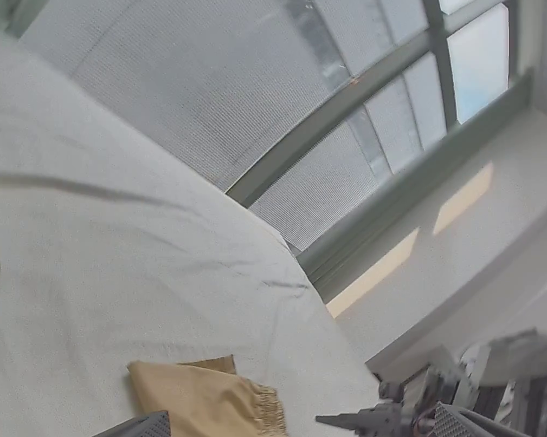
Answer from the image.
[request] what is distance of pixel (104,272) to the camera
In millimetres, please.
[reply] 420 millimetres
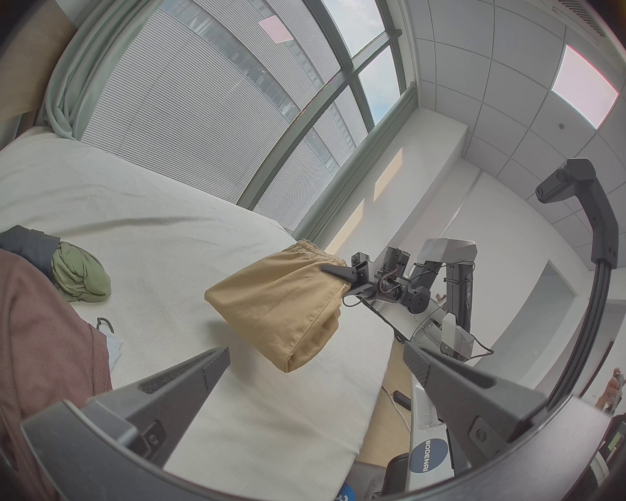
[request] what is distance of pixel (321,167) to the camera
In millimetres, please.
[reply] 1875 millimetres
